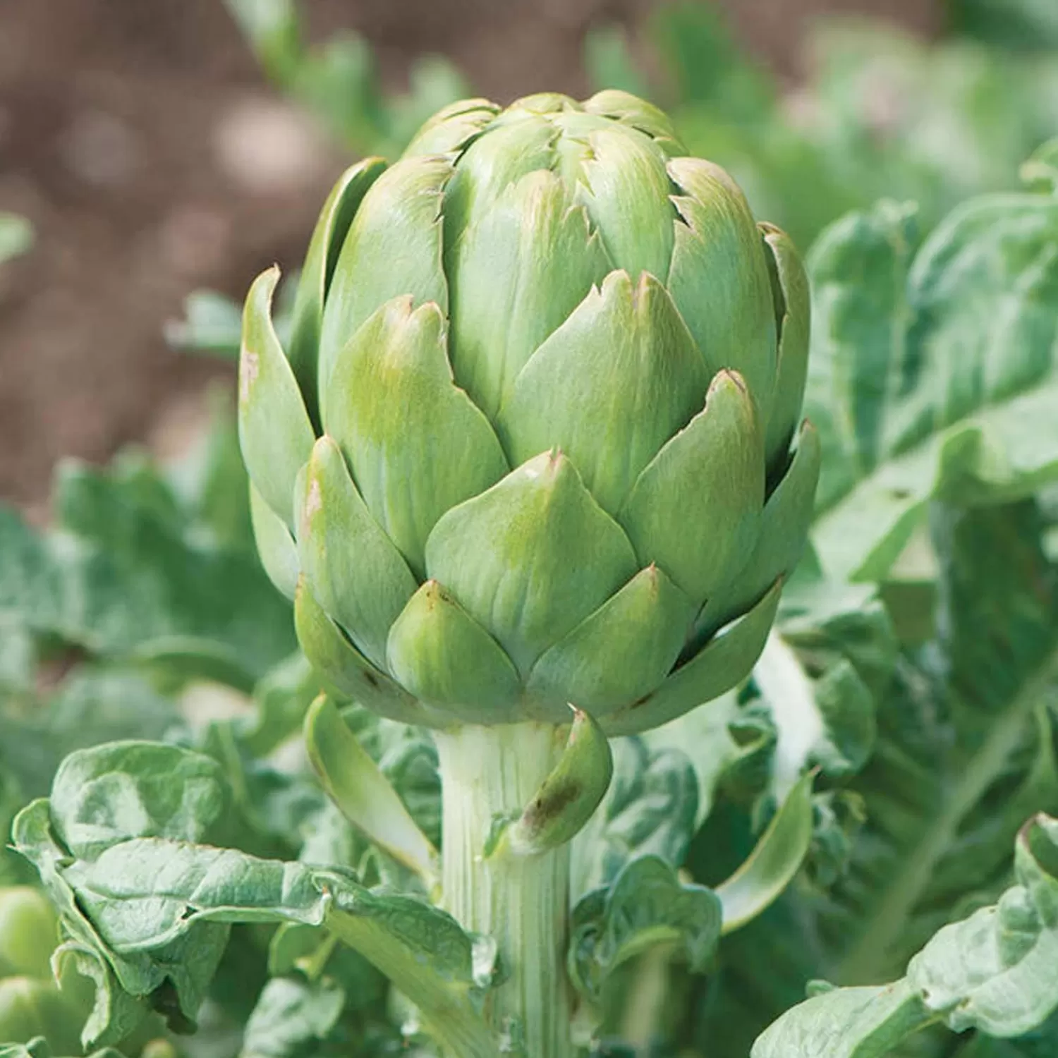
need width of the artichoke at (535, 424)
Answer:
3.8 in
Give the depth of the overlapping scale leaf at (408, 424) relative to the camera.
Answer:
18.5 in
What distance is there between the overlapping scale leaf at (408, 424) and the artichoke at (535, 424)?
Answer:
0.8 in
Estimate the camera's range to the artichoke at (535, 424).
Answer:
18.4 in
